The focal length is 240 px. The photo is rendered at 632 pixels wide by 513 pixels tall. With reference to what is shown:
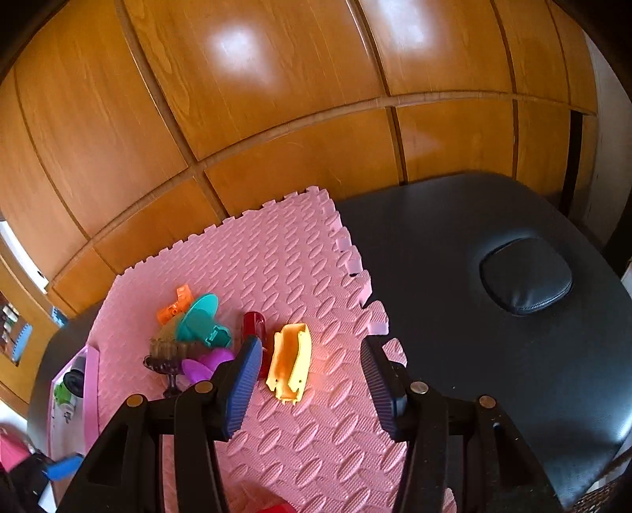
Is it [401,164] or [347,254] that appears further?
[401,164]

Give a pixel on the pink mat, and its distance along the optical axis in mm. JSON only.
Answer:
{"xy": [276, 261], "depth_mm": 333}

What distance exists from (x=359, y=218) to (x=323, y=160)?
0.159 meters

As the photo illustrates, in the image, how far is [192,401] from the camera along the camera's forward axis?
6.6 centimetres

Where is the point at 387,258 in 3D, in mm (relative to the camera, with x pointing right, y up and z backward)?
(92, 20, -282)

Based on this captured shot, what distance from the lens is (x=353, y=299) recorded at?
24.9cm

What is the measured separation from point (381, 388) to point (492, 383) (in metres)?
0.169

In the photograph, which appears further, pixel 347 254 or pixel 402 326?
pixel 347 254

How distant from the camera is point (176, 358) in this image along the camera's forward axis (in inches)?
7.98

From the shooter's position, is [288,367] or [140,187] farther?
[140,187]

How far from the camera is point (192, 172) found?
0.408 m

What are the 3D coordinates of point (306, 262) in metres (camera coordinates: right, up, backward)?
(-0.005, 0.017, -0.312)

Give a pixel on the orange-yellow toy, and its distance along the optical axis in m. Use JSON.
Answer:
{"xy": [290, 361], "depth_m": 0.199}

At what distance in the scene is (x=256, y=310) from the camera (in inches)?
11.02

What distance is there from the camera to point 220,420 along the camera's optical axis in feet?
0.212

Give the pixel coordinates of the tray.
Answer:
(92, 379)

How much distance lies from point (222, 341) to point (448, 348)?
0.229 metres

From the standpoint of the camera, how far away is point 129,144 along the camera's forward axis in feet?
1.078

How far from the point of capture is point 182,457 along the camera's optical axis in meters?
0.044

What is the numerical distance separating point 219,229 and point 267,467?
1.383ft
